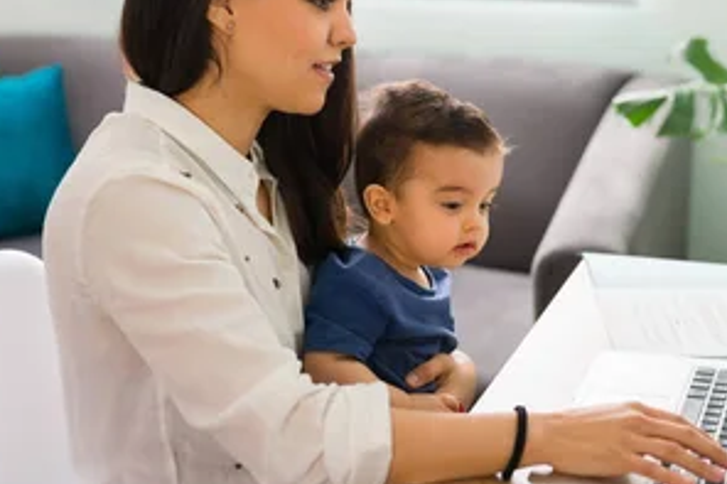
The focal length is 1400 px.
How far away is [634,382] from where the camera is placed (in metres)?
1.35

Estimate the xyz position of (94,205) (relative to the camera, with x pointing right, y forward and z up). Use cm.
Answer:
(-23, 120, 3)

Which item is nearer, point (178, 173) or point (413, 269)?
point (178, 173)

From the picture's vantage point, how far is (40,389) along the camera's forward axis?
1.49 m

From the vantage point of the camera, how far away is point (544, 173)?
9.60ft

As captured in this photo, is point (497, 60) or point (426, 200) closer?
point (426, 200)

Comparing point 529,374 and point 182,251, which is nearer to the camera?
point 182,251

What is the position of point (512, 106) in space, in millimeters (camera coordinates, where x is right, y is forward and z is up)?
(318, 2986, 289)

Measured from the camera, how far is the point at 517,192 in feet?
9.60

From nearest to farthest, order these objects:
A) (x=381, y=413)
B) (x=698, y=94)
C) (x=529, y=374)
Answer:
(x=381, y=413)
(x=529, y=374)
(x=698, y=94)

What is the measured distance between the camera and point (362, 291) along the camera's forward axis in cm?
143

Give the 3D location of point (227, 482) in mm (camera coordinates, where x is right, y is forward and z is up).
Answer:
(-126, 1311, -222)

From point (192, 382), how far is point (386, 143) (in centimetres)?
42

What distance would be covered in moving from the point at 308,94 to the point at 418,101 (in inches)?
7.3

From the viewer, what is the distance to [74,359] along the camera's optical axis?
1.29 m

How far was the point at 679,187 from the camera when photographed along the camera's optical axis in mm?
2941

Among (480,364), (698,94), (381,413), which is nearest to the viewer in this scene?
(381,413)

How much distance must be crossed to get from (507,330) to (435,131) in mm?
1093

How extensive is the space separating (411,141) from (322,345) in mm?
243

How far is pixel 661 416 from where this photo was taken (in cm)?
115

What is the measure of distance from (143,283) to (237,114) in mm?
256

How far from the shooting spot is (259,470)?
118cm

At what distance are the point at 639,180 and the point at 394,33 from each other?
0.97 m
